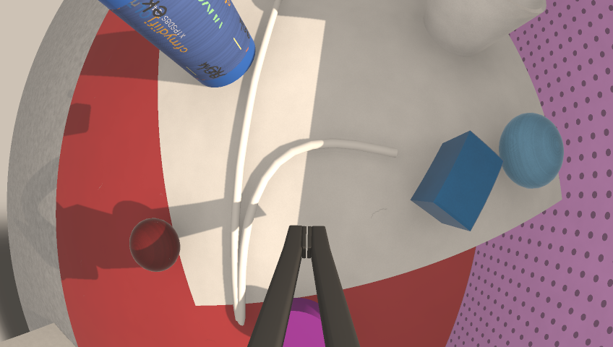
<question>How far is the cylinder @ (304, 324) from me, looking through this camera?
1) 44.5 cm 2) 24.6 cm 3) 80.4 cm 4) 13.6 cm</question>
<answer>4</answer>
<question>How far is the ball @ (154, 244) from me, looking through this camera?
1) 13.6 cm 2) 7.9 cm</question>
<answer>1</answer>
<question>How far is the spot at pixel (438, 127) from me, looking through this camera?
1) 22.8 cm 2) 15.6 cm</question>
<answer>2</answer>
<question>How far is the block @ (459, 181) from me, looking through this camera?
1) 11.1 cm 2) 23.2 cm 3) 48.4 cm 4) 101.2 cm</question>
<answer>1</answer>
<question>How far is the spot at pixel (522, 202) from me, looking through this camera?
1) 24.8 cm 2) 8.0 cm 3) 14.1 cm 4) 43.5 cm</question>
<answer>3</answer>
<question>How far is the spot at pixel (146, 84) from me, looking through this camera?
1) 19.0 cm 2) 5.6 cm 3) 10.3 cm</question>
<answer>1</answer>
